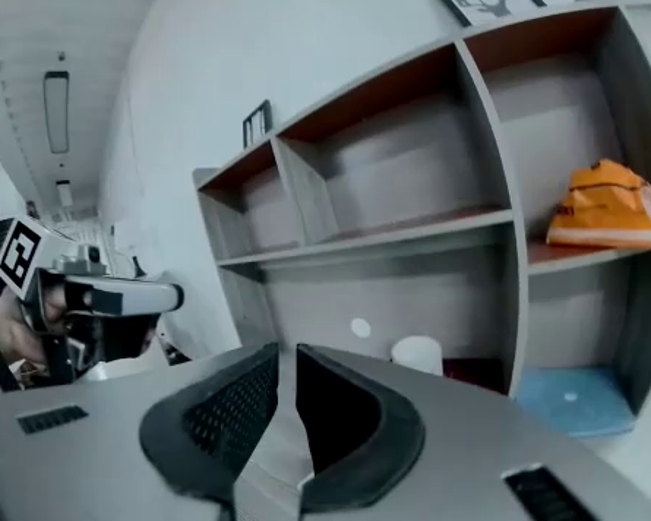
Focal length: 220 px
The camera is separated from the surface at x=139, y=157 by 1.029 meters.
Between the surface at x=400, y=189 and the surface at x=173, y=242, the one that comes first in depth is the surface at x=400, y=189.
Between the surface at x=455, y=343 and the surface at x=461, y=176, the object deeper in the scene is the surface at x=455, y=343.
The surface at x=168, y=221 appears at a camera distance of 0.951 meters.
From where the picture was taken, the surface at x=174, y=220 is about 0.902 meters away.
